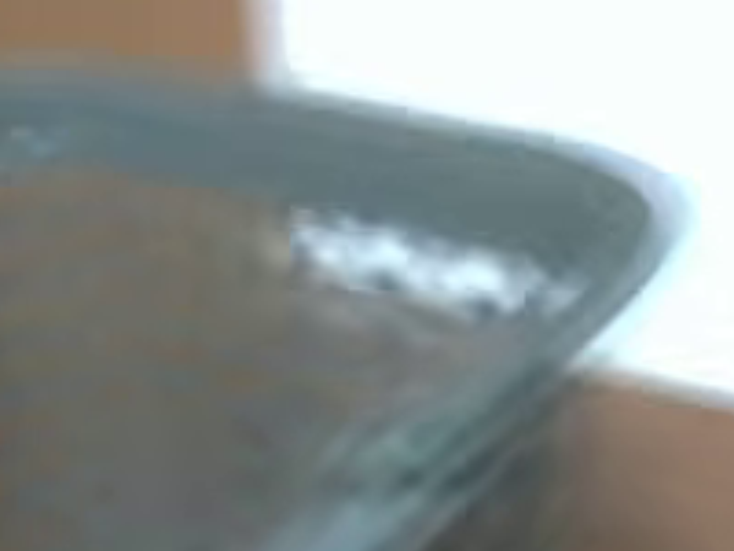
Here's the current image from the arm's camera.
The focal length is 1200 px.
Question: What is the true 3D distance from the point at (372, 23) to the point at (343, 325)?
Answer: 17.1 inches

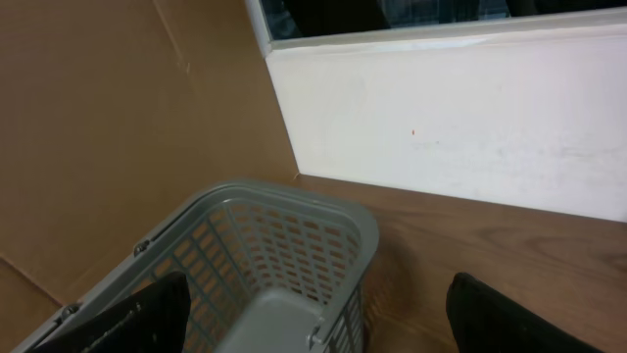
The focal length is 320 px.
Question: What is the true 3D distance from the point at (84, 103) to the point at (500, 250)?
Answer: 29.6 inches

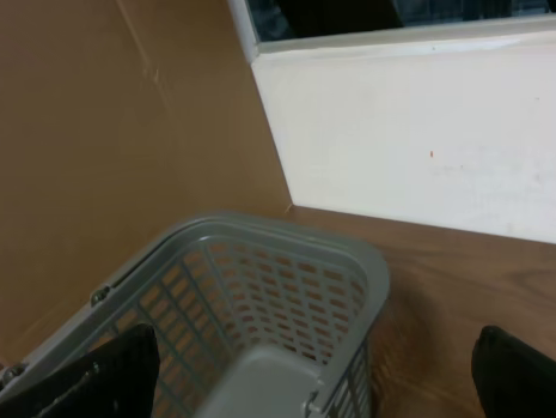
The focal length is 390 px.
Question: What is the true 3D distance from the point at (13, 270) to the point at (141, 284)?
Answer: 6.2 inches

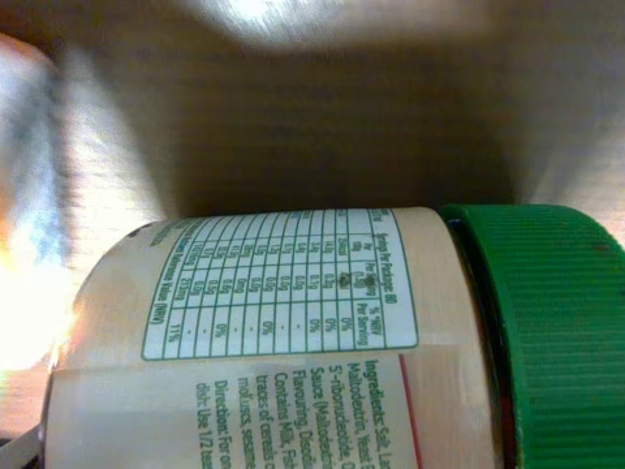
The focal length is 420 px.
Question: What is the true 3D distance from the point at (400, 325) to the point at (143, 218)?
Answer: 2.7 inches

